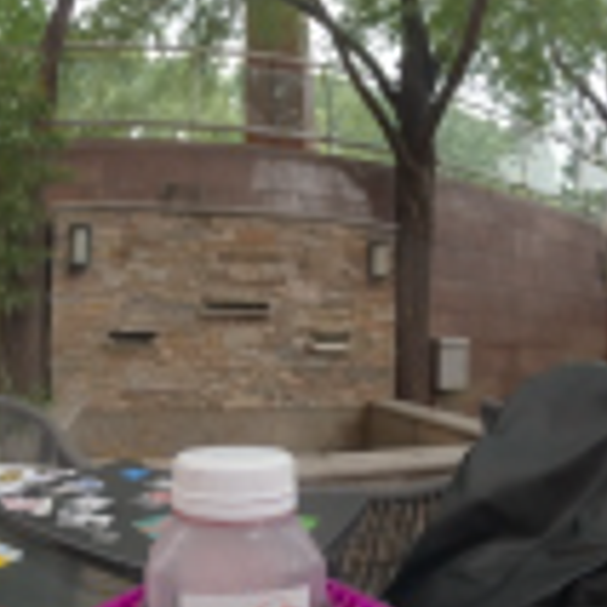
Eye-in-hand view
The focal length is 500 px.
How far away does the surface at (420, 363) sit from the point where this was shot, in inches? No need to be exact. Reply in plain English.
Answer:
The distance between the lens and the surface at (420, 363) is 155 inches.
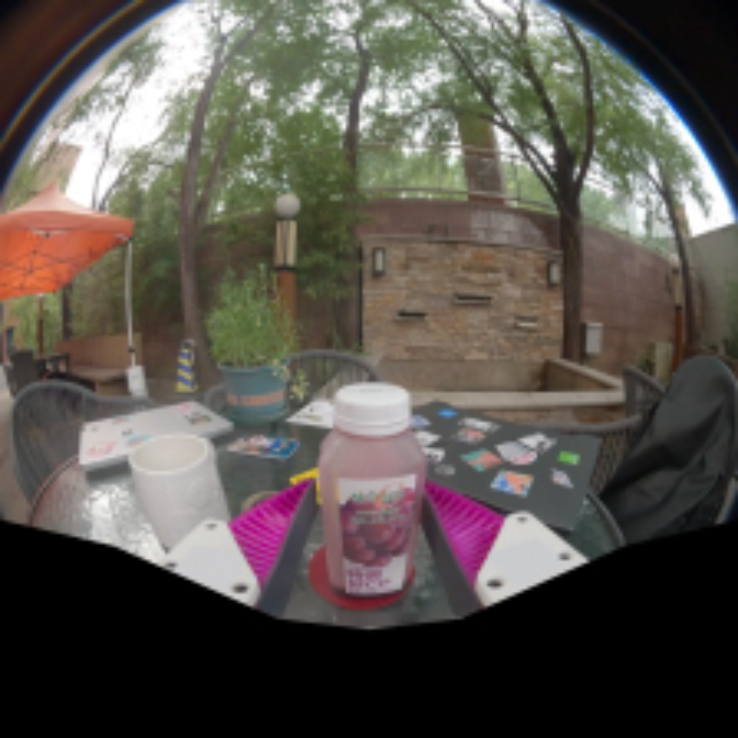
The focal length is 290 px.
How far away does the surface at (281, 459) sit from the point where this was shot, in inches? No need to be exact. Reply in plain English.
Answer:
The distance between the lens and the surface at (281, 459) is 16 inches.
